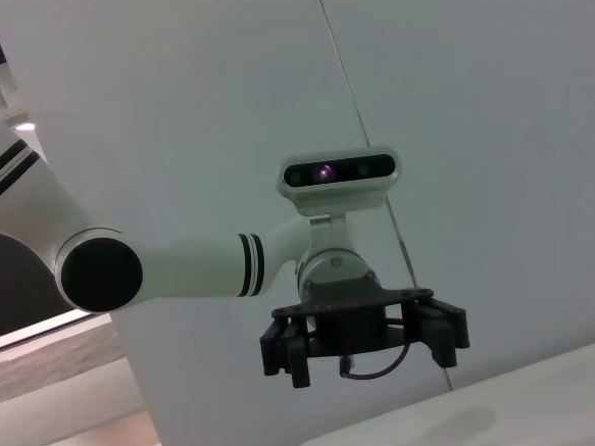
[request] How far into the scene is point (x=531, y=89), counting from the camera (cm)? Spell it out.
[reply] Seventy-four centimetres
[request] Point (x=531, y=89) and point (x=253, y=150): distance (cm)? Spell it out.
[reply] Thirty-four centimetres
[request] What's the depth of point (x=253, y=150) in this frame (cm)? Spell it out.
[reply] Seventy-four centimetres
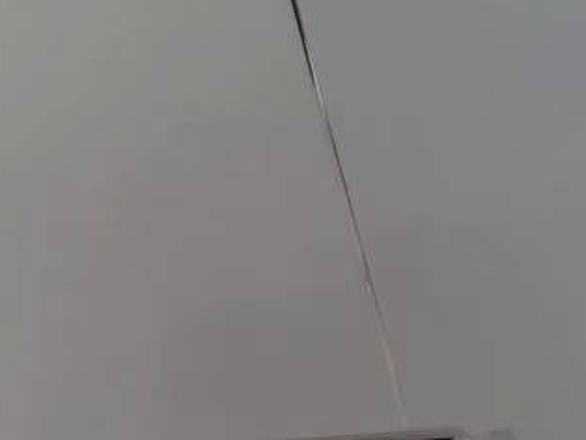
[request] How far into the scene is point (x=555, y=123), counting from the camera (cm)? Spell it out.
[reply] Seventy-seven centimetres
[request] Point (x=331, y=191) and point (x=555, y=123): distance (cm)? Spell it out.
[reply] Sixteen centimetres
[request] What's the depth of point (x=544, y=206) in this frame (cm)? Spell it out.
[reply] Seventy-six centimetres
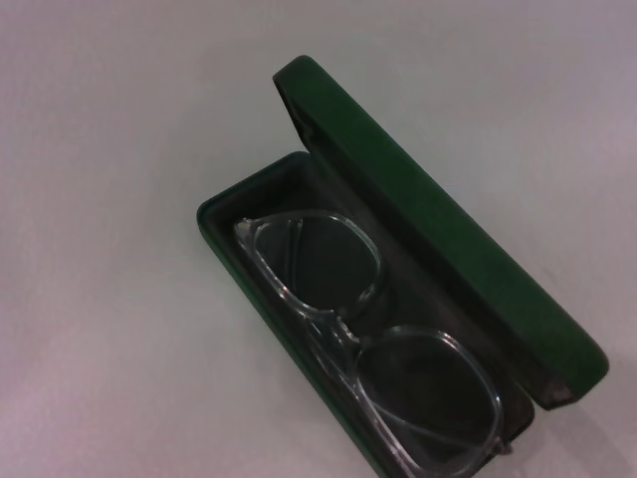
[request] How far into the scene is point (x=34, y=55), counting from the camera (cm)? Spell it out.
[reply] Thirty-four centimetres
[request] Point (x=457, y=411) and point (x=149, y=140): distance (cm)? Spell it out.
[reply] Twenty centimetres
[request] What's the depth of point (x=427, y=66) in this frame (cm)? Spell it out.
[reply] Thirty-five centimetres
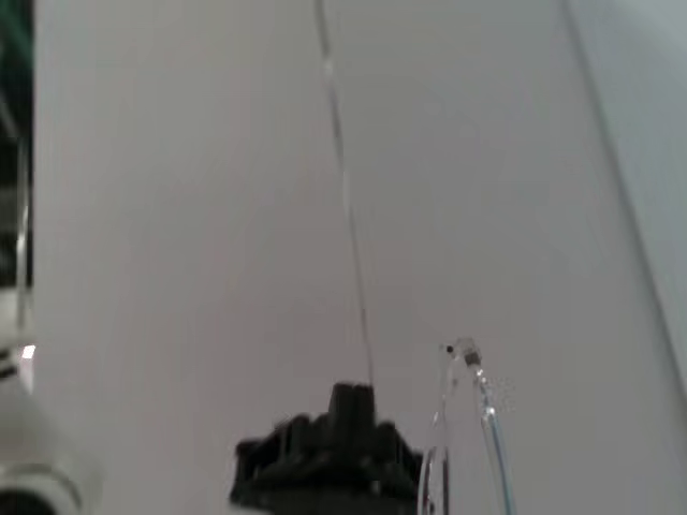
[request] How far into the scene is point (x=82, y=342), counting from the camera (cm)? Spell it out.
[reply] Seventy-one centimetres
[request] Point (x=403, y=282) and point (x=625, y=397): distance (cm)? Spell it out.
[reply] Twenty-eight centimetres
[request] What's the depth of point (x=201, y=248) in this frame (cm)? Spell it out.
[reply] Seventy-four centimetres
